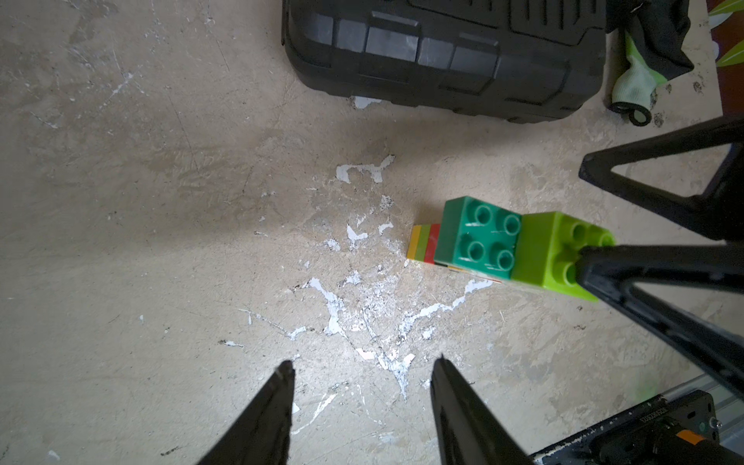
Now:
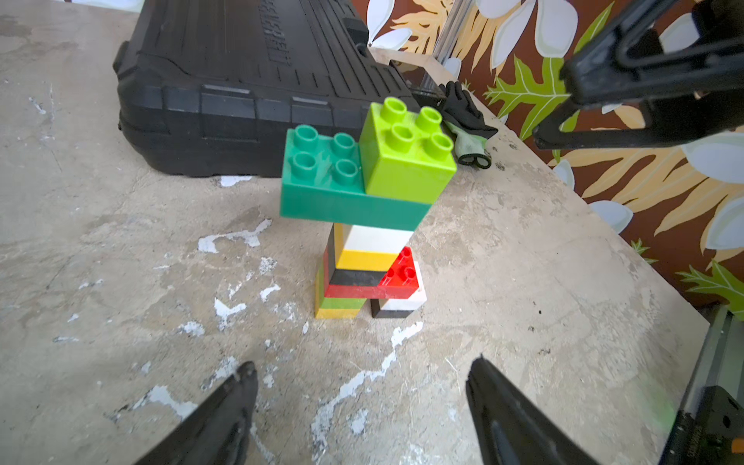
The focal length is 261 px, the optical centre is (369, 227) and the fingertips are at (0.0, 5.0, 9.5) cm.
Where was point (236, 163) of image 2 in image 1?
[377, 93]
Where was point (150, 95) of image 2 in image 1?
[322, 28]
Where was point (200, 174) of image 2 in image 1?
[339, 94]
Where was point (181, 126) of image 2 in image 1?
[342, 62]
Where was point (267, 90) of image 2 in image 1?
[434, 20]
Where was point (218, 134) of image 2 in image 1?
[372, 72]
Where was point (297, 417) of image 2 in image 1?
[391, 319]
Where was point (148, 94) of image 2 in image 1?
[320, 26]
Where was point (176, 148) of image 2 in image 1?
[331, 79]
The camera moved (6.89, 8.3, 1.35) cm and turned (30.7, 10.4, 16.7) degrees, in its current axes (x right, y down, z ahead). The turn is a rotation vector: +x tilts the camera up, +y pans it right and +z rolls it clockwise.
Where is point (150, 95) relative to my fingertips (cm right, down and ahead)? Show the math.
Match in image 1: (322, 28)
Lens distortion: small
Corrected for the turn = (322, 28) rotated by (-30.7, -10.4, -16.7) degrees = (255, 214)
Disparity in y = 214 − 95 = 119 px
Pixels from centre = 214 − 227 = -13 px
Depth = (focal length × move down − pixels from centre × move ahead) / disparity = (261 × 8.3 − (-13) × 1.35) / 119 = (2166.3 − (-17.55)) / 119 = 2183.85 / 119 = 18.4 cm
Right of the camera ≈ -15.4 cm
Down from the camera ≈ -8.8 cm
From the fingertips = (right, down, depth) − fingertips = (-15.4, -8.8, 18.4) − (0.0, 5.0, 9.5) = (-15.4, -13.8, 8.9) cm
Between the fingers? no
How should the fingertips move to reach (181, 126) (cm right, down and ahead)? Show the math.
Match in image 1: (342, 62)
Lens distortion: small
Corrected for the turn = (342, 62) rotated by (-30.7, -10.4, -16.7) degrees = (277, 234)
Disparity in y = 234 − 126 = 108 px
Pixels from centre = 234 − 227 = 7 px
Depth = (focal length × move down − pixels from centre × move ahead) / disparity = (261 × 8.3 − 7 × 1.35) / 108 = (2166.3 − 9.45) / 108 = 2156.85 / 108 = 20.0 cm
Right of the camera ≈ -14.3 cm
Down from the camera ≈ -7.2 cm
From the fingertips = (right, down, depth) − fingertips = (-14.3, -7.2, 20.0) − (0.0, 5.0, 9.5) = (-14.3, -12.2, 10.5) cm
Between the fingers? no
